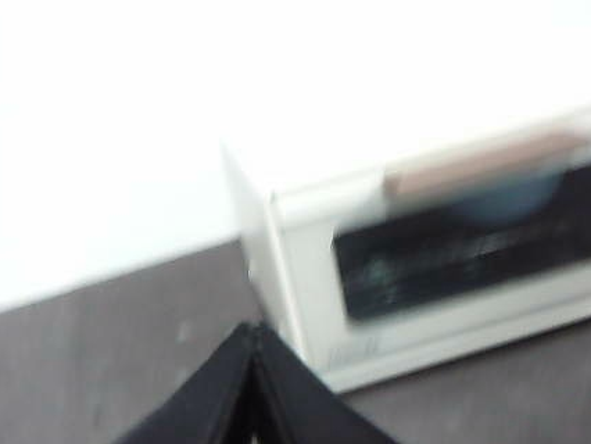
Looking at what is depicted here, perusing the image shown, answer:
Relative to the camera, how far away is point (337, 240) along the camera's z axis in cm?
43.1

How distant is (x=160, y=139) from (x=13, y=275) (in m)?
0.23

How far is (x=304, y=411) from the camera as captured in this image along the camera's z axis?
92 mm

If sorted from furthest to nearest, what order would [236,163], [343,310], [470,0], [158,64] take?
[470,0] → [158,64] → [236,163] → [343,310]

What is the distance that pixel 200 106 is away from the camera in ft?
2.29

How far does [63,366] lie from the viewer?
1.939 ft

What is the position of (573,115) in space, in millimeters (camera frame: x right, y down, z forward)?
(184, -71, 434)

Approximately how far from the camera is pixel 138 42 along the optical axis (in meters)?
0.65

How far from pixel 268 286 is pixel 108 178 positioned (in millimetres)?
284

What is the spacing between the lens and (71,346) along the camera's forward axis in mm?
620

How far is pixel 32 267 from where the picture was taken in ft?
2.30

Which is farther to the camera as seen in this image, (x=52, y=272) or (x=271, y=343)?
(x=52, y=272)

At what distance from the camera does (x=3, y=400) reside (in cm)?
56.1

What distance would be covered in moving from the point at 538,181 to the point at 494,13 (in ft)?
1.28

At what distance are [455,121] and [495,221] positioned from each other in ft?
0.27

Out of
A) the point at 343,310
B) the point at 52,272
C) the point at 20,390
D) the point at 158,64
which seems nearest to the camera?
the point at 343,310

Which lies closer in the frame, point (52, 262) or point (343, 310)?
point (343, 310)

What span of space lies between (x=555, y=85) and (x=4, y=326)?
58.3 cm

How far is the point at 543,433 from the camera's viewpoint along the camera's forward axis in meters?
0.43

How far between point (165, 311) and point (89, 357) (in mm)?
89

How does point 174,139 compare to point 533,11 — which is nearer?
point 174,139

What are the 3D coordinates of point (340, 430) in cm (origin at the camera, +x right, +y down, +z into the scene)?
(0.6, 2.9, 8.7)

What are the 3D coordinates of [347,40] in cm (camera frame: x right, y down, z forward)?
(5.9, -20.7, 72.5)
